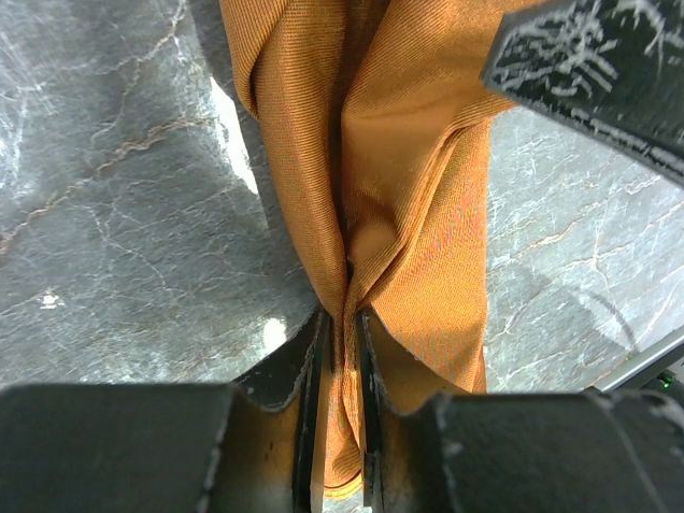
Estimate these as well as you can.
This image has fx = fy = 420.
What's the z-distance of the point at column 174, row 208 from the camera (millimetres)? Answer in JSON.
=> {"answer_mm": 111}
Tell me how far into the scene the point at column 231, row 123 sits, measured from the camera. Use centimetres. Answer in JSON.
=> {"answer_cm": 10.9}
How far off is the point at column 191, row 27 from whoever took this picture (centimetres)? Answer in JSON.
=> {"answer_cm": 9.5}
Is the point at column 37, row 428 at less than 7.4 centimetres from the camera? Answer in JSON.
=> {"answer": true}
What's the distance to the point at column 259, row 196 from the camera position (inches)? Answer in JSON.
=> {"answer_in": 4.8}
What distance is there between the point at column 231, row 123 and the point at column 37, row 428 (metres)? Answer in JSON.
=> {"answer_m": 0.090}
